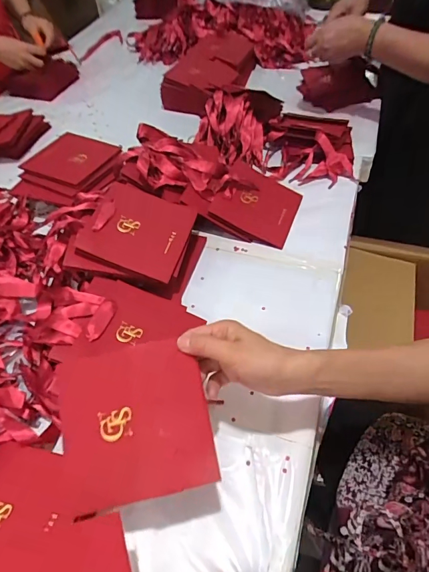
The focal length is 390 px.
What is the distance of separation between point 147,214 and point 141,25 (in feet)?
4.426

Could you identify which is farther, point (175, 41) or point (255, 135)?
point (175, 41)

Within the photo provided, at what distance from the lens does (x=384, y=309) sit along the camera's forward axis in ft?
3.302

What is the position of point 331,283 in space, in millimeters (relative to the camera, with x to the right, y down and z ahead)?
(174, -3, 580)

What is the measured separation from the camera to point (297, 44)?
108.5 centimetres

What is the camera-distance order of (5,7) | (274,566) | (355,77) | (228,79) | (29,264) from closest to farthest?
1. (274,566)
2. (29,264)
3. (355,77)
4. (228,79)
5. (5,7)

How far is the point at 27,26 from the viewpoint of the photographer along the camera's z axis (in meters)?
1.087

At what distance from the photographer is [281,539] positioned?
40.0 cm

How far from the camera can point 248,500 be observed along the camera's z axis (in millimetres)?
423

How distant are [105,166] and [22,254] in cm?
21.1

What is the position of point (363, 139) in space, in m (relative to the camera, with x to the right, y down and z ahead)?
(0.322, -0.314, 0.836)

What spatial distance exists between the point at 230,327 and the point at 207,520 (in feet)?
0.686

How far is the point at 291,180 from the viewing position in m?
0.736

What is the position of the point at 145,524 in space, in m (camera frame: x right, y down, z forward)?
(-0.074, 0.254, 0.414)

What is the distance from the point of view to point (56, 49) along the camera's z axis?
1.124 metres

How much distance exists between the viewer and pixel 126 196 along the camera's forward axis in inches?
23.67

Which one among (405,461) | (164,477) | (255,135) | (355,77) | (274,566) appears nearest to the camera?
(164,477)

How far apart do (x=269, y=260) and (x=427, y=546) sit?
1.374ft

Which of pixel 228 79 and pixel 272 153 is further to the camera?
pixel 228 79

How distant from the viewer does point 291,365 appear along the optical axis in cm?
37.6

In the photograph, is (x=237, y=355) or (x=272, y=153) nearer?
(x=237, y=355)

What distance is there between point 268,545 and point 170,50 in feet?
4.169

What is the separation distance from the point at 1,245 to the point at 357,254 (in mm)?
736
